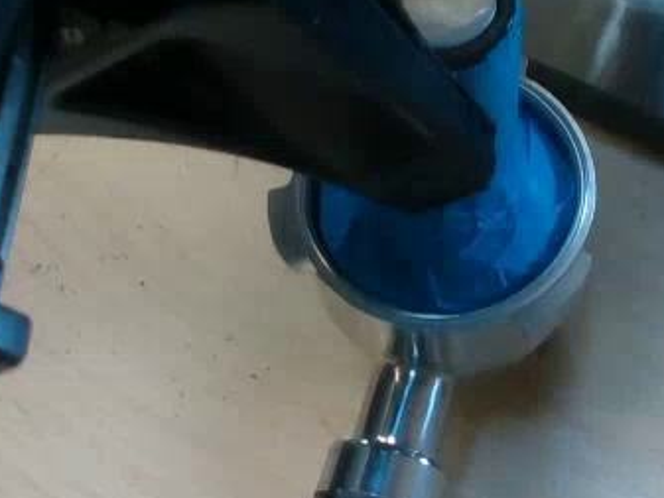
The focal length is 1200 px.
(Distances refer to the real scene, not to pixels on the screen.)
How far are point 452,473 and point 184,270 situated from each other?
87 mm

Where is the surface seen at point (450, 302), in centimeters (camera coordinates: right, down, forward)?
(2.2, 1.0, 22.8)

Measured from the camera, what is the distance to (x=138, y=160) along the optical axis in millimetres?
327

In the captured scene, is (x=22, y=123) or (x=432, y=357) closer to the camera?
(x=22, y=123)

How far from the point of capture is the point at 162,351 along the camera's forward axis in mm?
296

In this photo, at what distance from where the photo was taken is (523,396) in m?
0.279

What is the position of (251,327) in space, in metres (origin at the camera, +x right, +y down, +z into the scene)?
(-0.020, 0.019, 0.297)

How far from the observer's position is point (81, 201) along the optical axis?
322 millimetres

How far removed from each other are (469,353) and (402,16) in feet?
0.260

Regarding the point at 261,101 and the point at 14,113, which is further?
the point at 261,101

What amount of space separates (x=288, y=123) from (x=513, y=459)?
125 millimetres

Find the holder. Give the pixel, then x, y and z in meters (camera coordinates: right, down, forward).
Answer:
[471,333], at (0.027, 0.016, 0.230)

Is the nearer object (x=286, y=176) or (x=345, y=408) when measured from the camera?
(x=345, y=408)

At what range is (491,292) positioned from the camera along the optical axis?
0.228 metres

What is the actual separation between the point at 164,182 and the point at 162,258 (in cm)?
2.4

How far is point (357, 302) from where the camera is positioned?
0.228m

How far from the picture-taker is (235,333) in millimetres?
296

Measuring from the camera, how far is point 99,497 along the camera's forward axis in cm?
27.7
